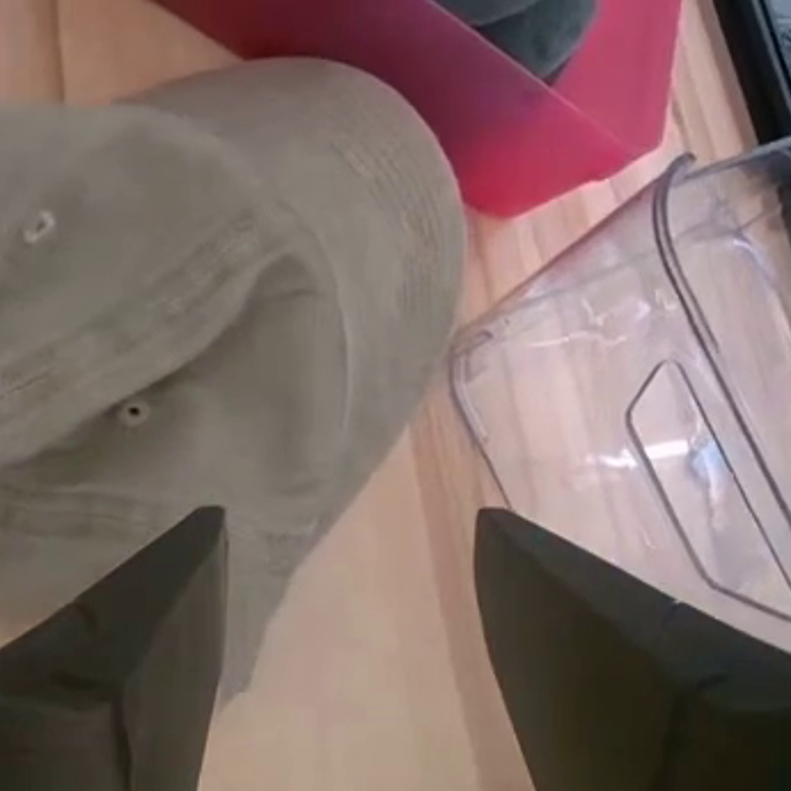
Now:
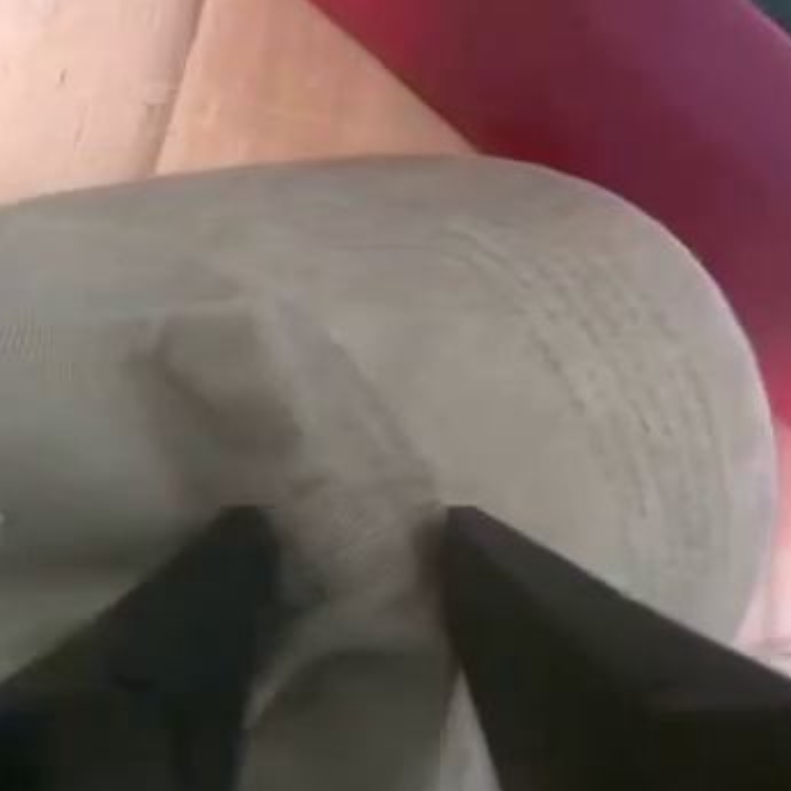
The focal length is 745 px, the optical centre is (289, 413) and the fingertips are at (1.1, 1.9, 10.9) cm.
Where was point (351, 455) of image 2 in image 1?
[262, 209]
